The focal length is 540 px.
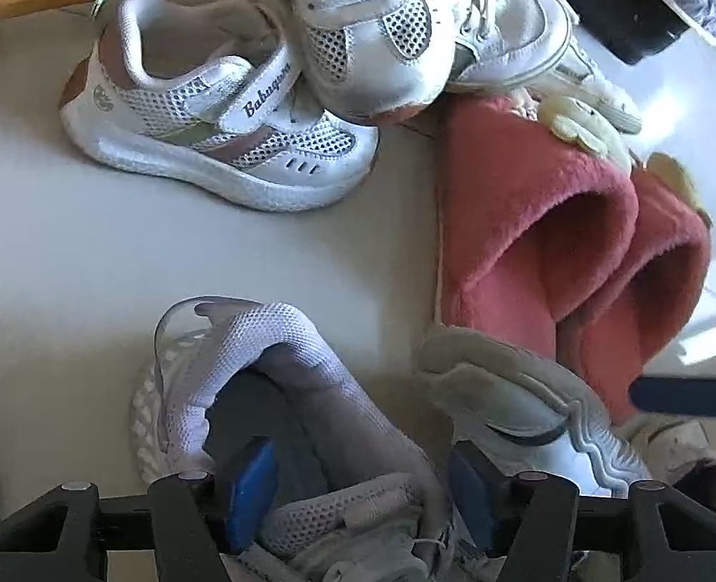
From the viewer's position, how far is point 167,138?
0.209 meters

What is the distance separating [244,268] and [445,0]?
152 millimetres

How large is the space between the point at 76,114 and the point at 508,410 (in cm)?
21.3

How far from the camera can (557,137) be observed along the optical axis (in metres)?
0.254

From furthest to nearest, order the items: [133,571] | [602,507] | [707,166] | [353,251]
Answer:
1. [707,166]
2. [353,251]
3. [133,571]
4. [602,507]

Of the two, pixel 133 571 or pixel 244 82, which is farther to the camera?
pixel 244 82

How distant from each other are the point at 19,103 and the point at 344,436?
217 millimetres

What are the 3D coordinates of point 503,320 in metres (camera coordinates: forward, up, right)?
(0.264, -0.014, 0.073)

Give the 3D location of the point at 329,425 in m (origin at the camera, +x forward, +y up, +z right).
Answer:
(0.161, -0.041, -0.009)

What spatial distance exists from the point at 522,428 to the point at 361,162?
143mm

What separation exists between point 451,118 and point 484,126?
26 mm

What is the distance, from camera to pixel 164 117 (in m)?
0.197

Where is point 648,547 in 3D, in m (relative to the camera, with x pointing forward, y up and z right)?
(0.064, -0.037, 0.043)

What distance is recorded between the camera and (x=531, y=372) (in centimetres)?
17.0

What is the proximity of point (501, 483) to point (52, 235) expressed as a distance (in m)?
0.200

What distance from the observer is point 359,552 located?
11.9 centimetres

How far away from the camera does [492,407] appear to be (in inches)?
6.77

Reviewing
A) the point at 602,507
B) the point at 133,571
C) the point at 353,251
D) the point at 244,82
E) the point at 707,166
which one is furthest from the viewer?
the point at 707,166

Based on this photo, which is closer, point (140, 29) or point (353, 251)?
point (140, 29)

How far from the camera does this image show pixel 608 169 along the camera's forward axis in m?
0.245

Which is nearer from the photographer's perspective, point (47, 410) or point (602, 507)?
point (602, 507)

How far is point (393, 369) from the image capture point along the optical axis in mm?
255

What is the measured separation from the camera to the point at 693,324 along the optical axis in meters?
0.420
